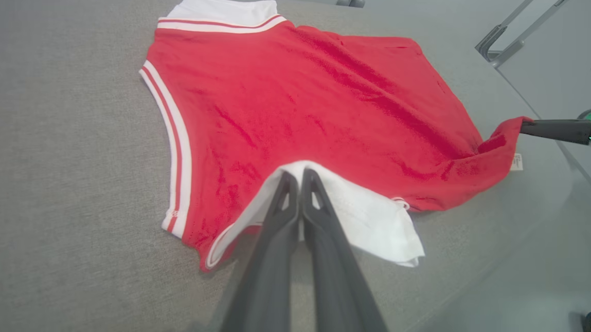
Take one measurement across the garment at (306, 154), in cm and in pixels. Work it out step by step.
Real span ~ 31.9 cm
Opposite edges: (162, 114), (467, 199)
Apparent span = sqrt((467 - 162)**2 + (199 - 114)**2) = 317 px
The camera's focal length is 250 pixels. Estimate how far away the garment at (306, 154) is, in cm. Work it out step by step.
Distance from the camera = focal length * real span / apparent span = 250 * 31.9 / 317 = 25.2 cm
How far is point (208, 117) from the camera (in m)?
0.23
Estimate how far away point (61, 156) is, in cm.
18.3
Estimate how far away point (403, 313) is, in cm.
23.7
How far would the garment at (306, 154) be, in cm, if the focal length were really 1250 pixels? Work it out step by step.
Distance from the camera = focal length * real span / apparent span = 1250 * 31.9 / 317 = 125.8 cm
